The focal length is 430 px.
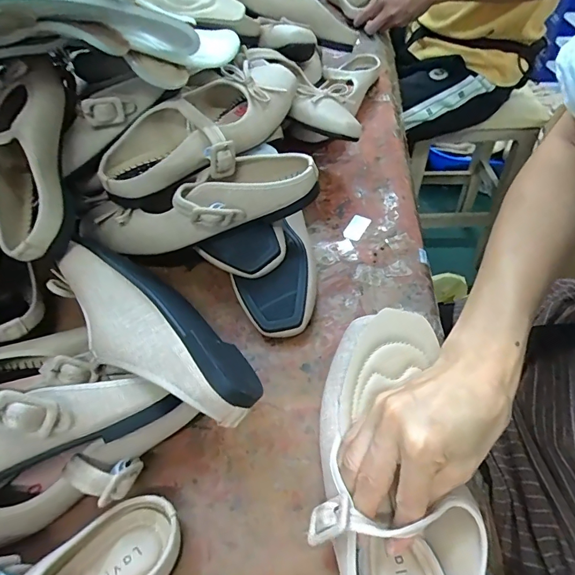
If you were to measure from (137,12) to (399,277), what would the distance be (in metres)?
0.330

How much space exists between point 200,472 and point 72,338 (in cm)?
16.2

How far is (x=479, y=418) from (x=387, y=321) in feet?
0.350

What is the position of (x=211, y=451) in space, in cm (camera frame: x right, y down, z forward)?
(-6.1, 13.1, 33.9)

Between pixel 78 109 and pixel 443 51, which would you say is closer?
pixel 78 109

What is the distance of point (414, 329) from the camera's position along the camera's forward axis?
33.9cm

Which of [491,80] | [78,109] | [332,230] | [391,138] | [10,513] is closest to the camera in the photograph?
[10,513]

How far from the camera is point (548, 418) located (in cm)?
33.9

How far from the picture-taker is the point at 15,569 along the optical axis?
0.259 meters

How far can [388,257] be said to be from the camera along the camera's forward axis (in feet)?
1.495

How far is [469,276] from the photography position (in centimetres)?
132.8

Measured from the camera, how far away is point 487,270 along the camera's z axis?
0.330 metres

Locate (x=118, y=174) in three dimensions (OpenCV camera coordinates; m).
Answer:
(-0.165, -0.111, 0.417)

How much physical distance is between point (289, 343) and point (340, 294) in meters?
0.076

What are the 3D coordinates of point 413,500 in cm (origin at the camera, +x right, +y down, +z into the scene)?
(7.6, 12.9, 25.7)

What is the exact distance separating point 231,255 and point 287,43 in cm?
32.1

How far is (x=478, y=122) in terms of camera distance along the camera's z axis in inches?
38.41

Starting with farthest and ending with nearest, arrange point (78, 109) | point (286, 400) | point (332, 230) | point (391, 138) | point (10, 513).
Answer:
1. point (391, 138)
2. point (332, 230)
3. point (78, 109)
4. point (286, 400)
5. point (10, 513)

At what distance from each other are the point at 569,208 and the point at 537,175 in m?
0.041

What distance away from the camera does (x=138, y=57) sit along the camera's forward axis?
391 mm

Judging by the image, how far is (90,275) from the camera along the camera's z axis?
333 millimetres

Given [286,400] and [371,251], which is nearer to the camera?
[286,400]
